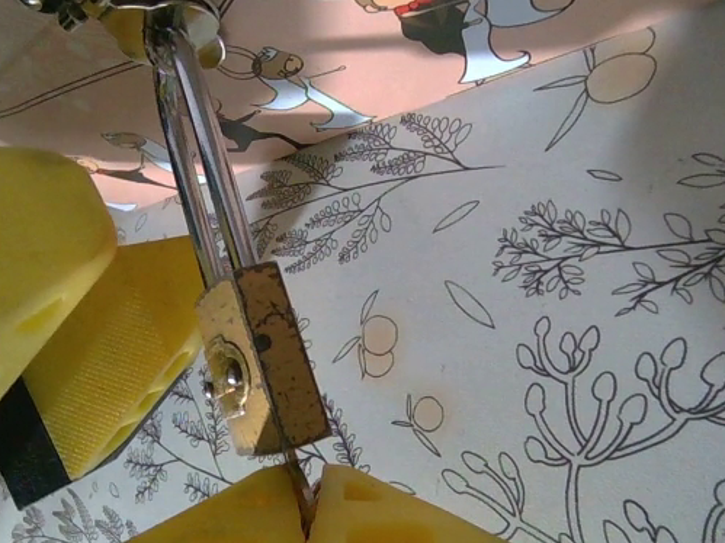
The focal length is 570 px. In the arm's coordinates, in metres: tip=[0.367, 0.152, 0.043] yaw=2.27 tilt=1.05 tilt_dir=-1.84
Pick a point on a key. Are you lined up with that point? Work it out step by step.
Key: at (295, 475)
Spot straight below the gripper: (303, 500)
Error right in the image: about 0.007 m
Error up in the image: about 0.003 m
Image right, in the arm's axes = (cos(yaw), sin(yaw)) = (cos(2.27), sin(2.27)) = (-0.644, 0.765)
Image up, in the arm's axes = (-sin(yaw), cos(yaw)) = (-0.765, -0.644)
Move = error right * image right + error up * image up = 0.007 * (-0.644, 0.765) + 0.003 * (-0.765, -0.644) = (-0.007, 0.003) m
Goal = tip + move = (0.367, 0.152) + (-0.007, 0.003) = (0.360, 0.155) m
Length of the move = sqrt((-0.007)^2 + 0.003^2) = 0.008 m
Lined up (within 0.02 m)? 0.008 < 0.02, so yes
